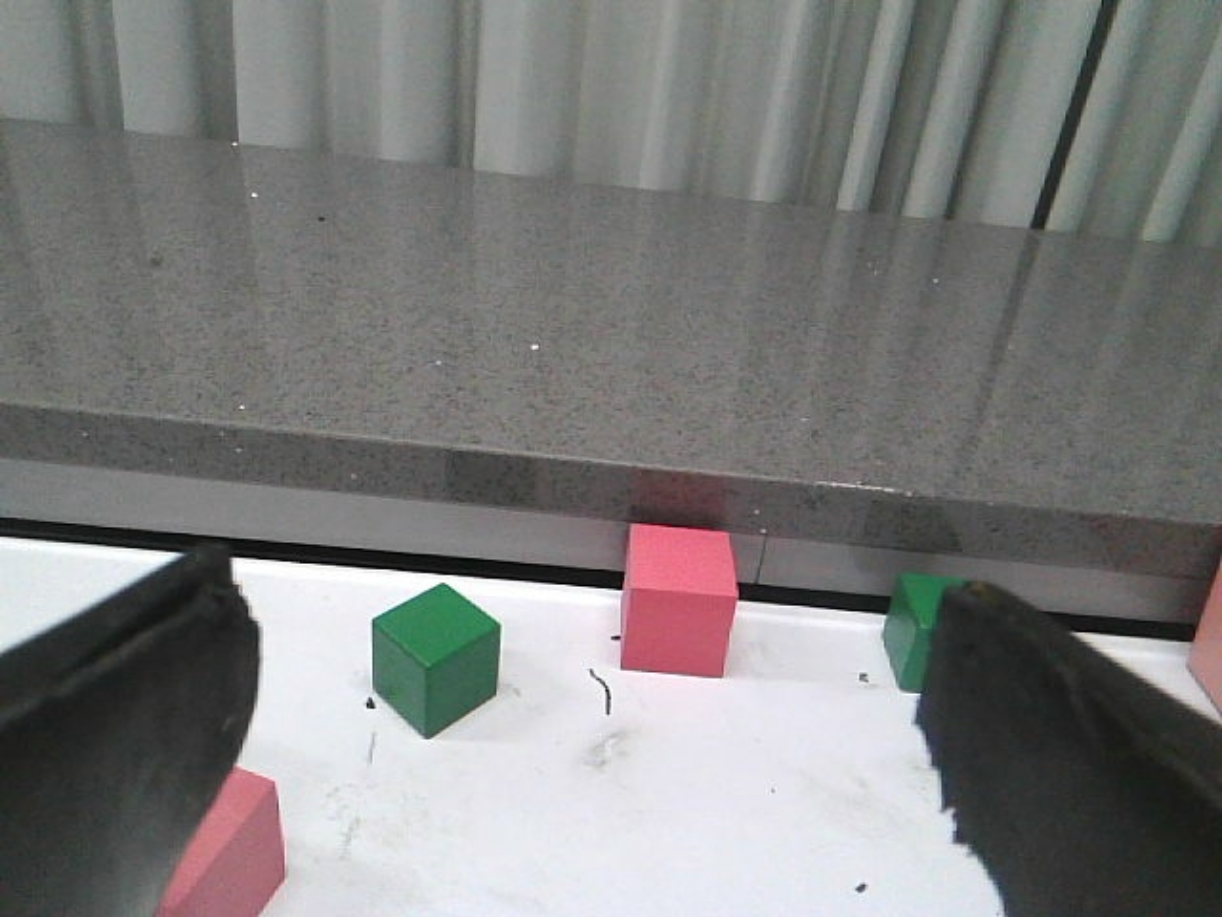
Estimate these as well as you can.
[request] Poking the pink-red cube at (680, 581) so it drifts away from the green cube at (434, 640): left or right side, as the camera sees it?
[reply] left
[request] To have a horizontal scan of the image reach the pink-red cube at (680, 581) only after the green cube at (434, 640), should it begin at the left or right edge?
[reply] left
